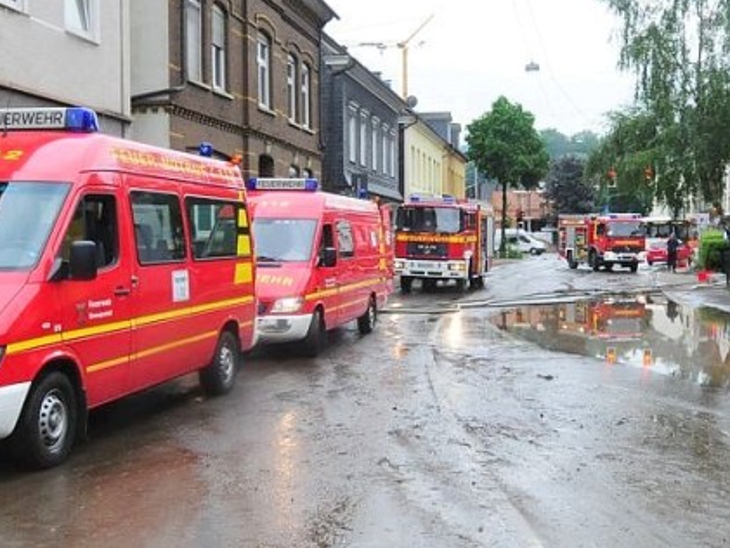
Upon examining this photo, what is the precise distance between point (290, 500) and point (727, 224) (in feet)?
120

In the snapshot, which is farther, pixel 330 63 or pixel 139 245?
pixel 330 63

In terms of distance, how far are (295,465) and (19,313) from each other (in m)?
2.21

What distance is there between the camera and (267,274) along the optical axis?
13.2 metres

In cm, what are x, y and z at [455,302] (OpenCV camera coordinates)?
(237, 75, 2531)

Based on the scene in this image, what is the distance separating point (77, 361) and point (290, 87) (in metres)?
23.4

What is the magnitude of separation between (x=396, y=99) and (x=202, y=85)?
2535cm

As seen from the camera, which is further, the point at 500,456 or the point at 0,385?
the point at 500,456

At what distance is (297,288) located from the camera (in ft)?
42.8

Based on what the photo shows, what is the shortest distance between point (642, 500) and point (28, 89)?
12.4 meters

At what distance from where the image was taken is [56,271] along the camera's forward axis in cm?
696

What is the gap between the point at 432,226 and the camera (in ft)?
95.7

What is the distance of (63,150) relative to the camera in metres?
7.67

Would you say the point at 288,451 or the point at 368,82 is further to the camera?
the point at 368,82

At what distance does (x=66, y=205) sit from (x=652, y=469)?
15.7 feet

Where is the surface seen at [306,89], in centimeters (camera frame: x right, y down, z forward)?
(-192, -602, 3156)

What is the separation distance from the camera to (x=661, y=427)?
8.72 metres

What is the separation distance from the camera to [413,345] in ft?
49.8

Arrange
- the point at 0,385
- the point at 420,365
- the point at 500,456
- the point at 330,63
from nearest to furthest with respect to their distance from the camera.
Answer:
1. the point at 0,385
2. the point at 500,456
3. the point at 420,365
4. the point at 330,63

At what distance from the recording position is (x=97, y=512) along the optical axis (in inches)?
231

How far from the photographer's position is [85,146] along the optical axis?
784 centimetres

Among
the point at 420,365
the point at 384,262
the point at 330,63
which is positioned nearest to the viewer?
the point at 420,365

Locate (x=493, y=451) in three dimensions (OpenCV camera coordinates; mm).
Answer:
(1018, 1409, 7620)
